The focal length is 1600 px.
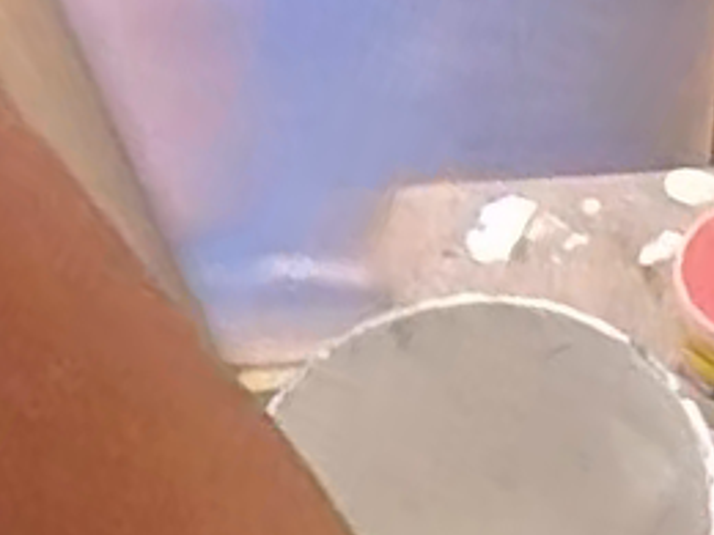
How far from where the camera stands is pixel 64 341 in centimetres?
32.4

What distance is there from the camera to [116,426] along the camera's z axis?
1.042 ft

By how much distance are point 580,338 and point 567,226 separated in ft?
0.914

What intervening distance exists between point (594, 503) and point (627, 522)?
0.055 feet

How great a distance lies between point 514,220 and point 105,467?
1.860 ft

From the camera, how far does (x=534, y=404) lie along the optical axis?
64.3 centimetres

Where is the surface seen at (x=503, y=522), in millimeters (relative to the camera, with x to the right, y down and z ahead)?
(67, 117, 730)

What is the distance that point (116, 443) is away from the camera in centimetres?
31.6

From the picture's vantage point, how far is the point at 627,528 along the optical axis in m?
0.689

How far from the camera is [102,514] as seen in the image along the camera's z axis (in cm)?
31.0

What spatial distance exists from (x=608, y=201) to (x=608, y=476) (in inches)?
9.75

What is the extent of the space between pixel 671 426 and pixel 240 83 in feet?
5.075

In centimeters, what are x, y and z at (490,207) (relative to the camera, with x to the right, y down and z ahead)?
(7.2, -3.3, 86.6)

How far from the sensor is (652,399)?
1.926 feet

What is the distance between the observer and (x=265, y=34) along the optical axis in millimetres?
2066

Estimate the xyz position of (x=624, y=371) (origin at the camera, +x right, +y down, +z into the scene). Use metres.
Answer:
(0.098, 0.038, 0.585)

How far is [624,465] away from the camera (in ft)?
2.122
